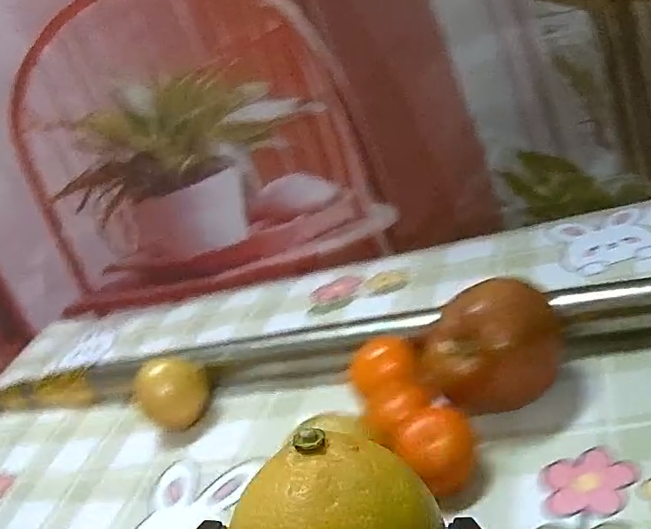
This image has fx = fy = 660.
Prompt: How far is pixel (438,482) from me, looking through this camera?
A. 5.0 cm
B. 26.7 cm
C. 15.3 cm
D. 8.8 cm
Response: B.

Prompt: camera to pixel (450,309) distance pls
A. 62.3 cm
B. 30.2 cm
C. 264.8 cm
D. 128.4 cm
Response: B.

Prompt: How much distance lies between pixel (347,520) and pixel (557,370), point to point?
A. 62.3 cm
B. 23.5 cm
C. 38.3 cm
Response: B.

Prompt: Which is more close to camera, pixel (185,361) or pixel (557,370)?
A. pixel (185,361)
B. pixel (557,370)
Response: B.

Prompt: depth from camera for pixel (15,493)
A. 60.6 cm
B. 41.8 cm
C. 127.2 cm
D. 87.8 cm
Response: B.

